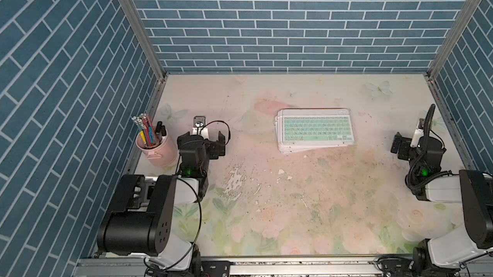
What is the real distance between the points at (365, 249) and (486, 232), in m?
0.417
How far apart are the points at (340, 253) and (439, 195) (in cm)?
32.5
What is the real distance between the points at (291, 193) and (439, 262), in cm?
42.4
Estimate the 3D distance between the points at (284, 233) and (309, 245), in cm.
7.9
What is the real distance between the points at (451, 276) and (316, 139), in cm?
51.1
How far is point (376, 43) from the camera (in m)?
1.153
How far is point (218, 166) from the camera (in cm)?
95.6
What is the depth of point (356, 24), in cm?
107.9
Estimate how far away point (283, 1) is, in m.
1.007
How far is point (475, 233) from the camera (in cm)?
47.6
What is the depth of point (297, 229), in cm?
83.4
